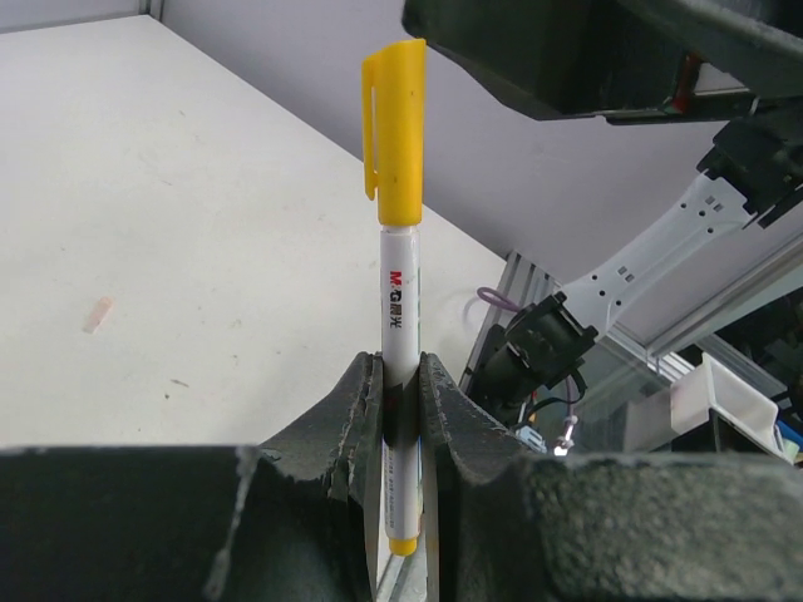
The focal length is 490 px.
gripper aperture needed for the yellow pen cap at pixel 394,72? 1.5 cm
What length does the yellow pen cap at pixel 394,72 have? 4.0 cm
